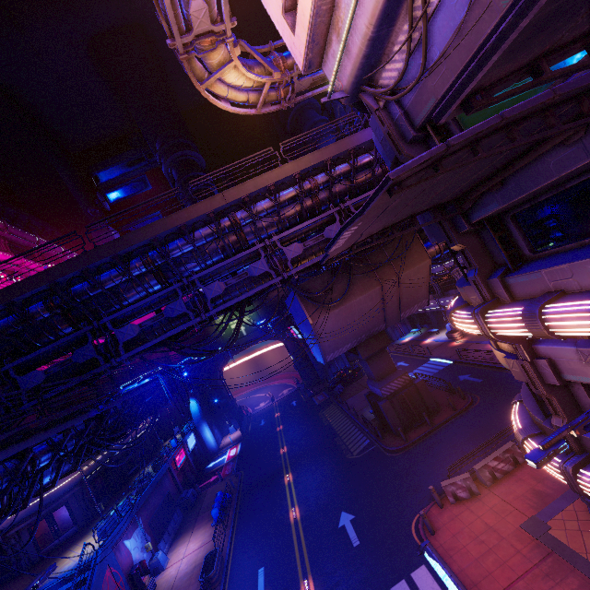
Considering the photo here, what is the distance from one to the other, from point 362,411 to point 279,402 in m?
24.6

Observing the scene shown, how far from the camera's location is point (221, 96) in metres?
16.0

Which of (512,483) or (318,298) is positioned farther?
(318,298)

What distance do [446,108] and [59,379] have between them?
19.6 metres

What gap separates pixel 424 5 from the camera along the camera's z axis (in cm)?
581

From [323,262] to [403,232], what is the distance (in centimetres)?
219

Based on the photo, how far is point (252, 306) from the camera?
51.1m

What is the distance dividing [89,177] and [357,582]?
271 ft

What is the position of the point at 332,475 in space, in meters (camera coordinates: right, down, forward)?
(2.85, 13.74, 22.48)

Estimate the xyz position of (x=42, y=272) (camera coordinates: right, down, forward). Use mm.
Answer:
(-11692, -1047, 13680)

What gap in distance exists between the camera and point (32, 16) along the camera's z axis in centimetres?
4369

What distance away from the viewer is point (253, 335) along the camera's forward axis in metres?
51.1

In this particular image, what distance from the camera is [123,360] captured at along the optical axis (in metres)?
16.0

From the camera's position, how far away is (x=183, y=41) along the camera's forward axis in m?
12.0

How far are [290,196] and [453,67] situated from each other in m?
10.8

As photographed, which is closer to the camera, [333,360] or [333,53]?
[333,53]

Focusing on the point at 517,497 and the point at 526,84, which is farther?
the point at 517,497

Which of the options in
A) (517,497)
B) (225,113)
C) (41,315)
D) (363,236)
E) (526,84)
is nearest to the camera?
(526,84)

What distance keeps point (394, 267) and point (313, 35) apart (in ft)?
51.6

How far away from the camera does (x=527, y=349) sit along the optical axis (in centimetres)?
803

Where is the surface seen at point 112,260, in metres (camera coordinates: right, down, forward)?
(-9.15, -1.74, 14.82)

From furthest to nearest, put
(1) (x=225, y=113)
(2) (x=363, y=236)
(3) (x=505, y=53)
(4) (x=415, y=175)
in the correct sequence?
(1) (x=225, y=113) > (2) (x=363, y=236) > (4) (x=415, y=175) > (3) (x=505, y=53)

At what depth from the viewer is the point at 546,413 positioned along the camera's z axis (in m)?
9.05
